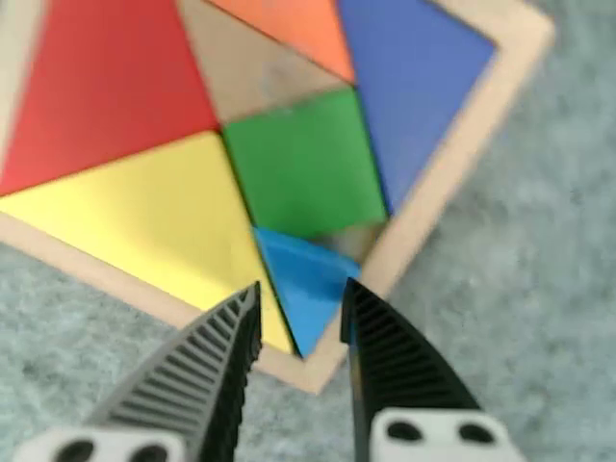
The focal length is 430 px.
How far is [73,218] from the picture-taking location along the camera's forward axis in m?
0.132

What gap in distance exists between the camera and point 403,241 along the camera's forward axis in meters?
0.131

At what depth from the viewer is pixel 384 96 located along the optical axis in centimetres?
11.8

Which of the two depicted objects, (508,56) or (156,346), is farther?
(156,346)

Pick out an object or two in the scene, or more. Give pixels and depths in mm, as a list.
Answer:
- green square (304, 164): 124 mm
- dark blue triangle (415, 87): 117 mm
- red triangle (106, 87): 119 mm
- yellow triangle (155, 217): 130 mm
- light blue small triangle (306, 280): 133 mm
- square wooden tray (453, 164): 123 mm

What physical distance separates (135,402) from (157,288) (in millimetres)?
60

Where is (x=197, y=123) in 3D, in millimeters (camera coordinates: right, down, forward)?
(-30, -30, 121)

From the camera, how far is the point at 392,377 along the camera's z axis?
0.088 metres

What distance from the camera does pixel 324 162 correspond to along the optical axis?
12.3 cm

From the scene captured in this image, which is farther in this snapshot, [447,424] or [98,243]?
[98,243]

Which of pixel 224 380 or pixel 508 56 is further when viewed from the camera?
pixel 508 56

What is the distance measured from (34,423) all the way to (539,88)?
200 mm

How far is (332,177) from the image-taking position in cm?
12.4

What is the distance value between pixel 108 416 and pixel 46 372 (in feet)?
0.310

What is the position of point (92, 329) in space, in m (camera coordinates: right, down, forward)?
(-0.071, 0.033, 0.146)

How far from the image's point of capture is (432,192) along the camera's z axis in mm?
126

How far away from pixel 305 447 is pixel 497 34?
0.477ft

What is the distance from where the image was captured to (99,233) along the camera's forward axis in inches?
5.23
